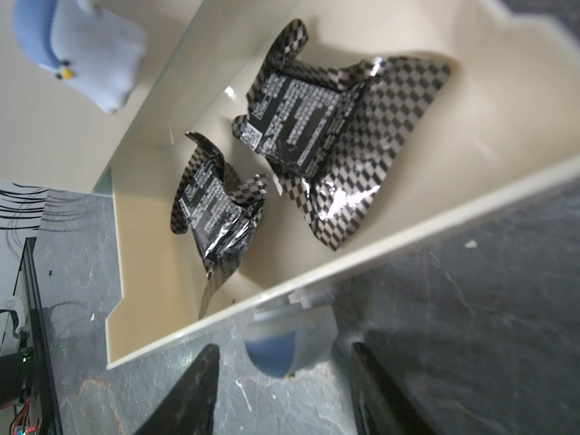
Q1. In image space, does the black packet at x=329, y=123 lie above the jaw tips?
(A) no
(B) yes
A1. B

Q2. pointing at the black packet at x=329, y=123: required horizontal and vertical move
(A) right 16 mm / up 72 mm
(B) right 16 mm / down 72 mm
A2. A

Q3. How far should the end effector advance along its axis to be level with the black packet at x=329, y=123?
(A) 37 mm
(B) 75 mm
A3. A

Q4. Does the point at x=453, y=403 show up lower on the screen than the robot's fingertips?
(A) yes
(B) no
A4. A

